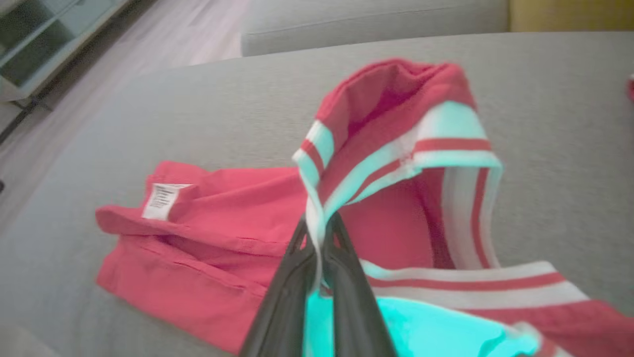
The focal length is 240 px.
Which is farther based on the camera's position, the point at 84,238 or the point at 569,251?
the point at 84,238

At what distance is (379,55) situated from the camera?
320 mm

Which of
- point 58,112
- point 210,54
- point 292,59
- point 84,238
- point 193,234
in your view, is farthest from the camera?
point 58,112

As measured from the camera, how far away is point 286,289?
6.8cm

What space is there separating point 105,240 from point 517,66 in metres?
0.51

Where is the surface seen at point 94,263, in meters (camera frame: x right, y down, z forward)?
(-0.264, 0.077, 0.281)

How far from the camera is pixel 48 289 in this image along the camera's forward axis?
0.960 ft

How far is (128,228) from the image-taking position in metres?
0.23

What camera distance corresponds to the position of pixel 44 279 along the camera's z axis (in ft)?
0.99

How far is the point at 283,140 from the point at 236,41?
1.32 m

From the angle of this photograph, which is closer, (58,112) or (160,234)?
(160,234)

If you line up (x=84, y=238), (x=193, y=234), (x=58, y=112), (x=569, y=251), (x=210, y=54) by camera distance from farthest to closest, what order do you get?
(x=58, y=112) > (x=210, y=54) > (x=84, y=238) > (x=193, y=234) > (x=569, y=251)

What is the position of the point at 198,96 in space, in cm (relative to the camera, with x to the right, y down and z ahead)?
(-18.5, -15.9, 37.9)

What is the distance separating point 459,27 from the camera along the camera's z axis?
42.3 centimetres

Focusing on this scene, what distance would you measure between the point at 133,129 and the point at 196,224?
27.5cm

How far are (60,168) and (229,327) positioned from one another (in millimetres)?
471

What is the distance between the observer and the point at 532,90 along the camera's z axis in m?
0.23

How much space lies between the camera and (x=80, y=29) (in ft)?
5.28

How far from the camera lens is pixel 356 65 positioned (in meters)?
0.32

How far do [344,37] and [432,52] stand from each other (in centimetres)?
24.7

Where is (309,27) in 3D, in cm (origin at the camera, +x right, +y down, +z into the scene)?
(-1.5, -35.1, 49.4)

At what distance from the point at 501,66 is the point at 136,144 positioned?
0.48m
